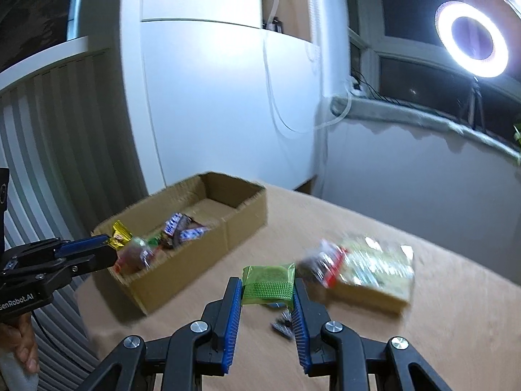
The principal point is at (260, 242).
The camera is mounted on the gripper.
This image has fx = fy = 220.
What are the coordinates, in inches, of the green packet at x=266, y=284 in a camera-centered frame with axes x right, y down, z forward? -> [0.1, 1.1, 4.5]
